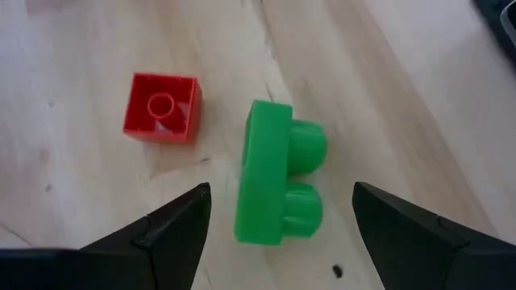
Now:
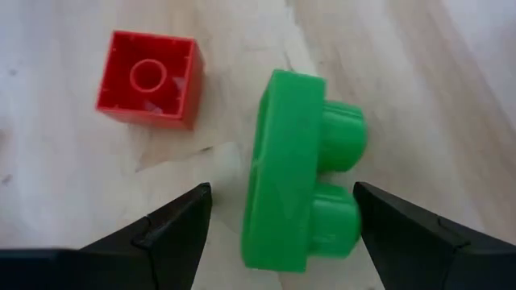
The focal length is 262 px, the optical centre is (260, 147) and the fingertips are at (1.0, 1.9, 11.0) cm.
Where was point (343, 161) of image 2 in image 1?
[309, 165]
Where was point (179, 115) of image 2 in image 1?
[185, 134]
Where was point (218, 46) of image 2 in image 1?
[212, 78]
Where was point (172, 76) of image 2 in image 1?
[179, 105]
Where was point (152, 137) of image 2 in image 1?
[162, 152]
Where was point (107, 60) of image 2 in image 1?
[130, 95]
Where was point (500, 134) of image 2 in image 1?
[433, 142]
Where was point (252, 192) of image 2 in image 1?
[241, 189]
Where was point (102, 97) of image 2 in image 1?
[127, 122]
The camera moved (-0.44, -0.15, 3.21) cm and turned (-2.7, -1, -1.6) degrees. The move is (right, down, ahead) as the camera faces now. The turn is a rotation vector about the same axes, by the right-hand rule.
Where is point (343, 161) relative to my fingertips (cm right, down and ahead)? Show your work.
Same point in image 1: (309, 165)
Lens distortion: small
With the camera's turn undone = (309, 165) rotated by (2.7, 1, 1.6) degrees = (313, 154)
Disparity in x = 313 − 343 = -30 px
Pixels from centre = 313 − 260 = 53 px
Depth = (focal length × move right − pixels from centre × move ahead) / disparity = (262 × (-0.44) − 53 × 3.21) / (-30) = (-115.28 − 170.13) / (-30) = -285.41 / (-30) = 9.5 cm
Right of the camera = (x − centre x) × depth / focal length = (343 − 260) × 9.5 / 262 = 3.0 cm
Down from the camera = (y − centre y) × depth / focal length = (161 − 147) × 9.5 / 262 = 0.5 cm
Offset = (right, down, depth) − fingertips = (3.0, 0.5, 9.5) − (1.0, 1.9, 11.0) = (2.0, -1.4, -1.5) cm
Would the fingertips close on that exact spot? maybe
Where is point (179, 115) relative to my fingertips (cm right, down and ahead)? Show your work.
Same point in image 1: (185, 134)
Lens distortion: small
With the camera's turn undone = (185, 134) rotated by (2.7, 1, 1.6) degrees = (190, 120)
Disparity in x = 190 − 179 = 11 px
Pixels from centre = 190 − 260 = -70 px
Depth = (focal length × move right − pixels from centre × move ahead) / disparity = (262 × (-0.44) − (-70) × 3.21) / 11 = (-115.28 − (-224.7)) / 11 = 109.42 / 11 = 9.9 cm
Right of the camera = (x − centre x) × depth / focal length = (179 − 260) × 9.9 / 262 = -3.1 cm
Down from the camera = (y − centre y) × depth / focal length = (115 − 147) × 9.9 / 262 = -1.2 cm
Offset = (right, down, depth) − fingertips = (-3.1, -1.2, 9.9) − (1.0, 1.9, 11.0) = (-4.1, -3.1, -1.1) cm
Would the fingertips close on that exact spot? no
